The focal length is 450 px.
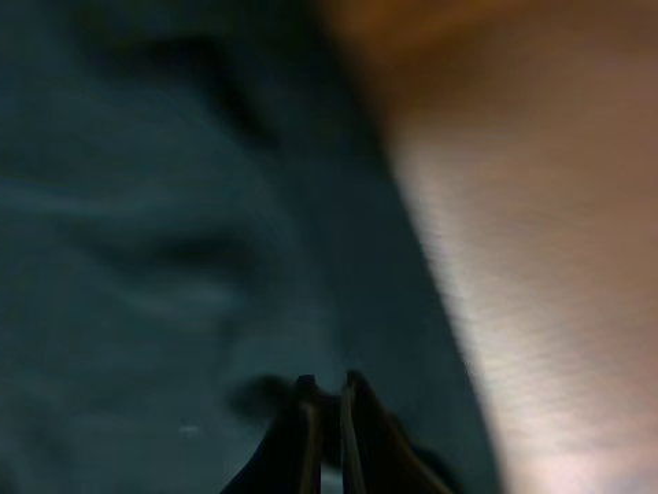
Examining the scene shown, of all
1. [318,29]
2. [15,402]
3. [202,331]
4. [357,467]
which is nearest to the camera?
[357,467]

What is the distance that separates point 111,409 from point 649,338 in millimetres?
214

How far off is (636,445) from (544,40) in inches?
6.01

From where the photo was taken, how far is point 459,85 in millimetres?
123

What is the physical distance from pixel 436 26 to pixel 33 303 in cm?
17.9

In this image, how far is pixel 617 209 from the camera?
0.13 m

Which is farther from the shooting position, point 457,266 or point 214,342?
point 214,342

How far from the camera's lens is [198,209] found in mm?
150

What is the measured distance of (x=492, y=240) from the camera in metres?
0.14

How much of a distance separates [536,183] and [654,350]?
7.5 centimetres

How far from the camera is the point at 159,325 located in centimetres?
17.3

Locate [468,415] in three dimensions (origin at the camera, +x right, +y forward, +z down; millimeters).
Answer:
(54, 172, 65)

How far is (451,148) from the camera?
130 mm

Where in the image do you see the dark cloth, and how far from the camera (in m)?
[99,247], 0.162 m

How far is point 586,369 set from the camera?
157mm

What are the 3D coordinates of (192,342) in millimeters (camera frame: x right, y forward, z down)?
(-54, 175, 37)

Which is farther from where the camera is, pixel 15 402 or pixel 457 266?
pixel 15 402

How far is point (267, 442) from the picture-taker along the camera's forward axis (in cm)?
6.7
